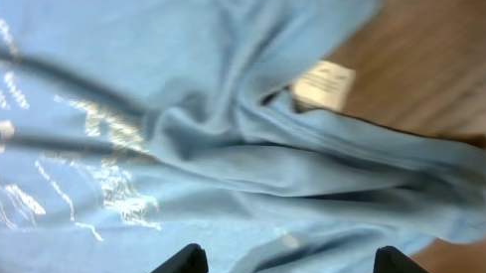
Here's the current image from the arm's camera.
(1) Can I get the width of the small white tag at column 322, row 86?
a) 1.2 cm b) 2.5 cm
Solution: b) 2.5 cm
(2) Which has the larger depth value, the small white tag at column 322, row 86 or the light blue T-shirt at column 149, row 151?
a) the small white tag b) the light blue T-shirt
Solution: b) the light blue T-shirt
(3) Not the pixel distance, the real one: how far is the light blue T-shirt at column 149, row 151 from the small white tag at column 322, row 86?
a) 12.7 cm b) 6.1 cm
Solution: a) 12.7 cm
